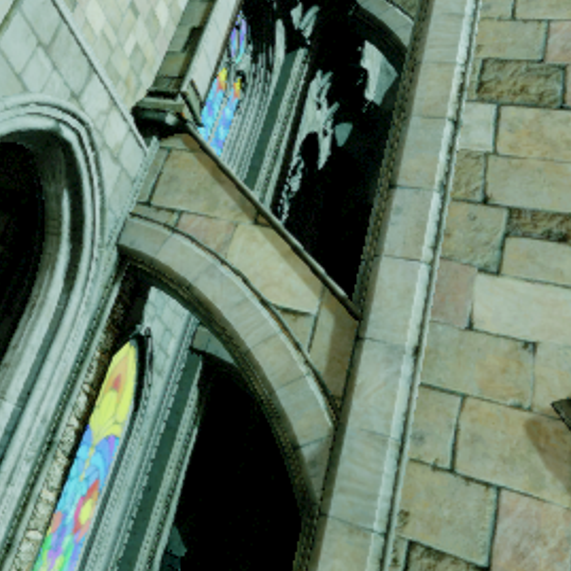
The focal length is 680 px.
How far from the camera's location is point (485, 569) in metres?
6.66

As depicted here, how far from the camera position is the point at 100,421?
12.4 meters

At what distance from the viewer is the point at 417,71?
8.58 metres

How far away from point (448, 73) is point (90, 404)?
19.1 ft

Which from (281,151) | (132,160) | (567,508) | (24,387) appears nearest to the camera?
(567,508)

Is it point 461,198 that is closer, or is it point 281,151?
point 461,198

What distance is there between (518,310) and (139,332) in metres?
5.47

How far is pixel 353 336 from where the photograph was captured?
7.56m

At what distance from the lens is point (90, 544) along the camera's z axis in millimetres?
10579

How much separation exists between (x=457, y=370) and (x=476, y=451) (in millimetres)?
704

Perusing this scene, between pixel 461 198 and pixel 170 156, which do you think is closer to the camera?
pixel 461 198

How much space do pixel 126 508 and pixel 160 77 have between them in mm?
6655

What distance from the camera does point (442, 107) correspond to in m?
8.29

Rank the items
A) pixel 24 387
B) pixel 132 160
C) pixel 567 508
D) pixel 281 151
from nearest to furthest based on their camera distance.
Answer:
pixel 567 508
pixel 24 387
pixel 132 160
pixel 281 151

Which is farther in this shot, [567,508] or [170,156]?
[170,156]

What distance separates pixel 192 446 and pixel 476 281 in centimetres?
621

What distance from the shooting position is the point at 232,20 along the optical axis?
1037 centimetres

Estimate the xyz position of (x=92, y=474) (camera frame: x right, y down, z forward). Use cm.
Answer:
(-319, 299, 1146)

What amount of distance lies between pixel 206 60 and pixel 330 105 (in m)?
8.69

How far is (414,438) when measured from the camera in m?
7.09

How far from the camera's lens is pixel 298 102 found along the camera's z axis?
572 inches

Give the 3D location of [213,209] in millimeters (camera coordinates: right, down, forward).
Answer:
(-901, -950, 8390)

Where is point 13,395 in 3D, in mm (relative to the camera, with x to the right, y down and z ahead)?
(-2974, 1205, 7388)
